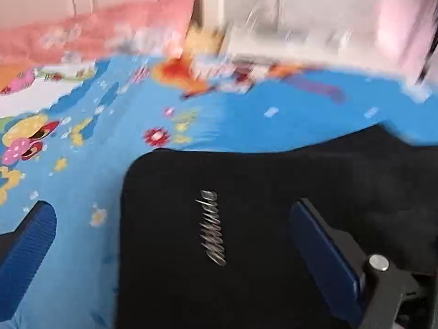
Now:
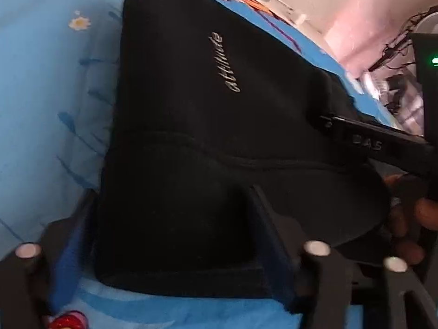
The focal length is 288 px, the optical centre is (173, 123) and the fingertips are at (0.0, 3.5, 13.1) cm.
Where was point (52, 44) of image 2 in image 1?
[81, 249]
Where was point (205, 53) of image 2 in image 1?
[189, 227]
